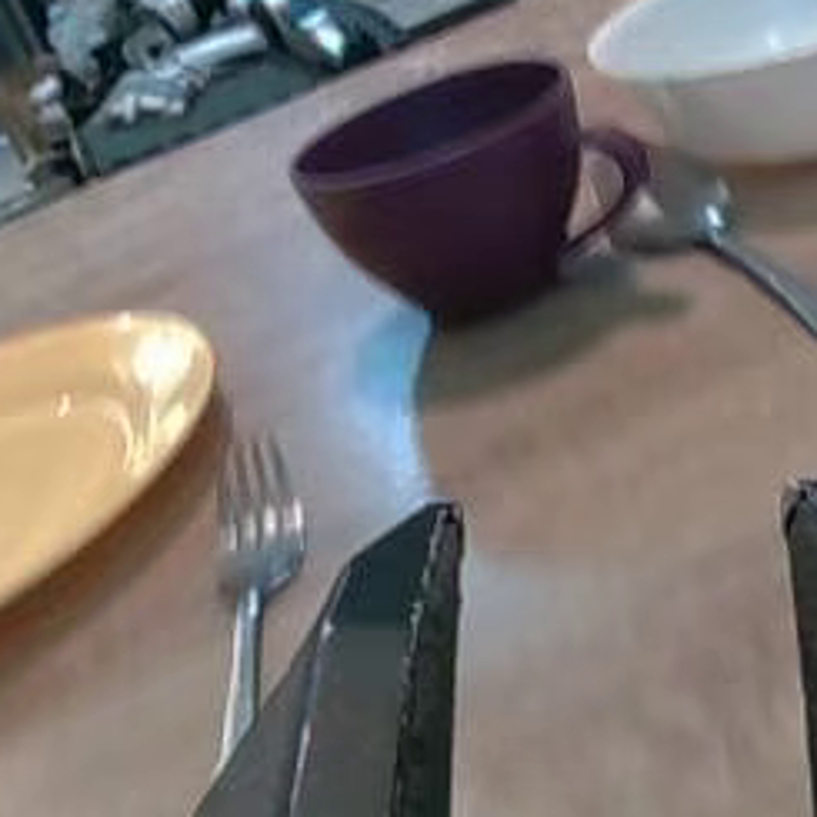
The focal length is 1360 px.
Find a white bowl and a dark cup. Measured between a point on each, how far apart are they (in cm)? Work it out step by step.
White bowl: at (811, 71), depth ~ 42.6 cm
Dark cup: at (441, 188), depth ~ 40.1 cm
Difference in the image plane ~ 12.2 cm
Depth difference = 42.6 - 40.1 = 2.5 cm
Distance = sqrt(difference in the image plane**2 + depth difference**2) = sqrt(12.2**2 + 2.5**2) = 12.5 cm
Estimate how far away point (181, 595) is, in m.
0.350
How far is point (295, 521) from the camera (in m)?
0.362
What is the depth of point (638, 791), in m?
0.232
